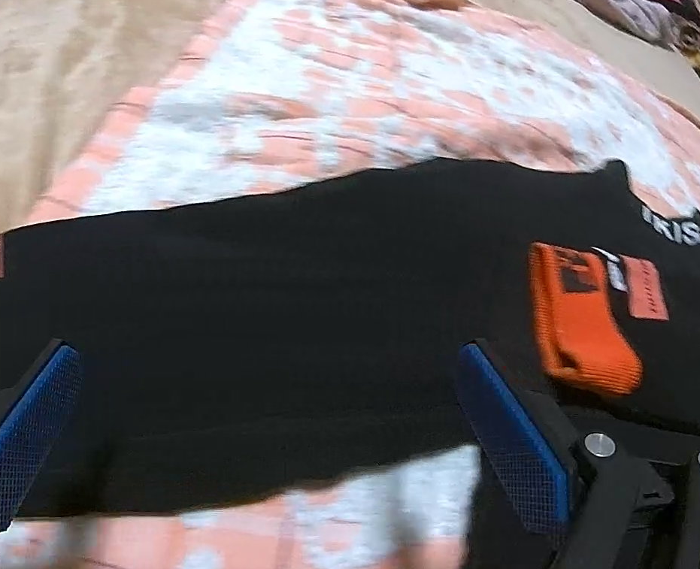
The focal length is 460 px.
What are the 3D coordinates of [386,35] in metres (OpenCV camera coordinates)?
(0.039, -0.215, 0.364)

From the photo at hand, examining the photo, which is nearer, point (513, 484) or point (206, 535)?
point (513, 484)

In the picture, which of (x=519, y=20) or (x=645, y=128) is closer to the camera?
(x=645, y=128)

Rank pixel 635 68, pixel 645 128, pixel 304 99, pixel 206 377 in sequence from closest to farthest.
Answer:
pixel 206 377 < pixel 304 99 < pixel 645 128 < pixel 635 68

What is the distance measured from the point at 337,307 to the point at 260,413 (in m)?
0.056

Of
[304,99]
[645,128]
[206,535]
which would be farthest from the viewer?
[645,128]

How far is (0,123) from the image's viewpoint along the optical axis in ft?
0.685

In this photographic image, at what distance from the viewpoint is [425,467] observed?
179 millimetres

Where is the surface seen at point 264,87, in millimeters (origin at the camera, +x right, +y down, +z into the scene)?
(-52, -124, 270)

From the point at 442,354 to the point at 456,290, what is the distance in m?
0.037

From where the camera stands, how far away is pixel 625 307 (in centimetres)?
25.0

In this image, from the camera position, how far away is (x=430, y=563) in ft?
0.522

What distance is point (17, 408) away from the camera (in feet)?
0.237

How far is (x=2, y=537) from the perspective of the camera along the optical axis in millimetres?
112

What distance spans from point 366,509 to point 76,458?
106 millimetres

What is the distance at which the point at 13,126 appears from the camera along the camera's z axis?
210 mm

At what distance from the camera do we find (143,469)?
0.461 feet

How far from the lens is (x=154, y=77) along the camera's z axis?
260 millimetres

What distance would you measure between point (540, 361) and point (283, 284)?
13.0 cm

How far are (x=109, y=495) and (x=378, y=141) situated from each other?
228 mm

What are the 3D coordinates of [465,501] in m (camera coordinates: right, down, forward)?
(0.052, 0.093, 0.178)

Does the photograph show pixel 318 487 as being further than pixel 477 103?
No

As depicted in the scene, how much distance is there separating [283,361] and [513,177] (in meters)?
0.186
